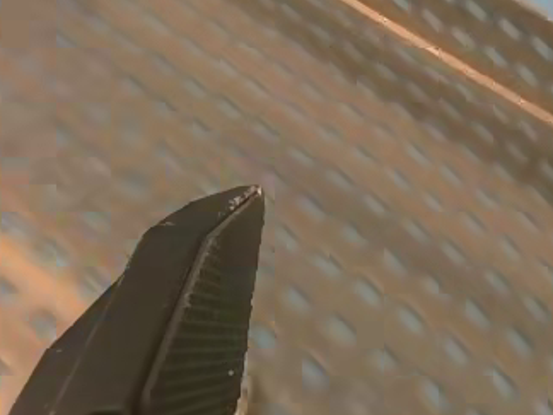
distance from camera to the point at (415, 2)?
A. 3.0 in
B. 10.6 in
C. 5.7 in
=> B
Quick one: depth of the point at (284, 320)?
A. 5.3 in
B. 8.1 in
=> B
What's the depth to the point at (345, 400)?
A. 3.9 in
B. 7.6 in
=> B
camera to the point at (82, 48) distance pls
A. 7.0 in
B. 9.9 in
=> B
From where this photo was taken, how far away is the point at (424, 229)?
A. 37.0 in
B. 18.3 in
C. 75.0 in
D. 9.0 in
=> D
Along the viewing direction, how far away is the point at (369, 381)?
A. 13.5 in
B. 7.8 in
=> B
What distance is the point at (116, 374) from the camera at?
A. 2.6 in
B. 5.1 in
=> A
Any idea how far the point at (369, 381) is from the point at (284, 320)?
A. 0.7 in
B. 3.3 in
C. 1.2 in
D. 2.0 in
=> C
